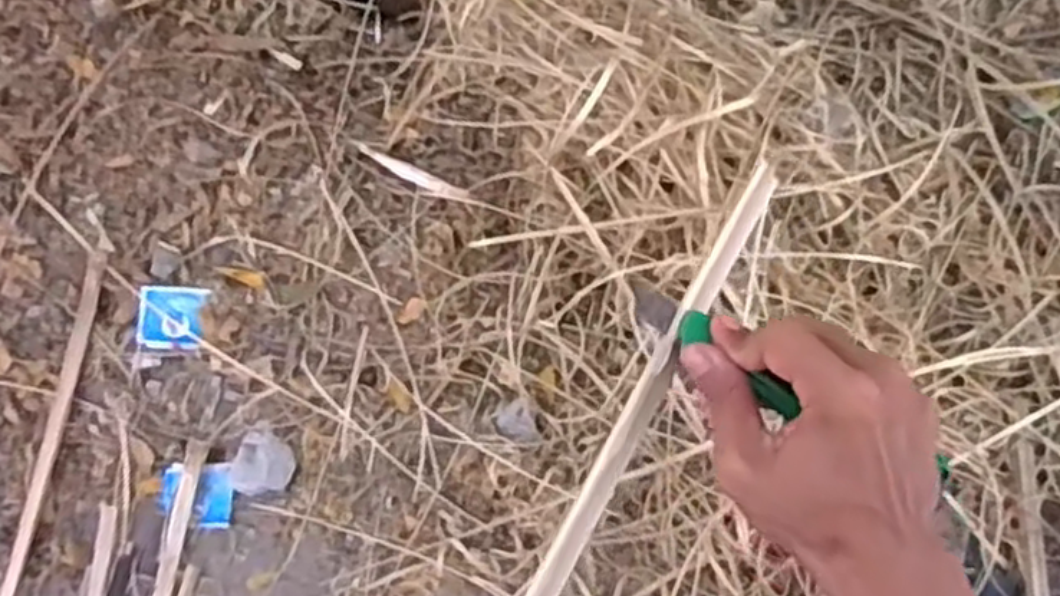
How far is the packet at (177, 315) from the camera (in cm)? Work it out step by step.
Edge pixels: (136, 320), (201, 320)
Real size ≈ 6.2 cm
Size in the image = 201 - 136 = 65 px
Focal length ≈ 950 px
Depth = focal length · real size / size in the image = 950 · 6.2 / 65 = 90.6 cm
